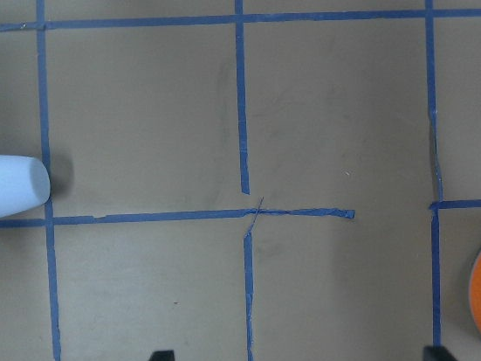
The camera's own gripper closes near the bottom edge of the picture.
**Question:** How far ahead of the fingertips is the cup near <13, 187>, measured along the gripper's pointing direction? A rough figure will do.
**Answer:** 28cm.

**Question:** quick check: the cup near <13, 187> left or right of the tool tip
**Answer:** Left.

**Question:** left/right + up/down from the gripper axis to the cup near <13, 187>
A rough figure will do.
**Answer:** Left 29cm and up 5cm.

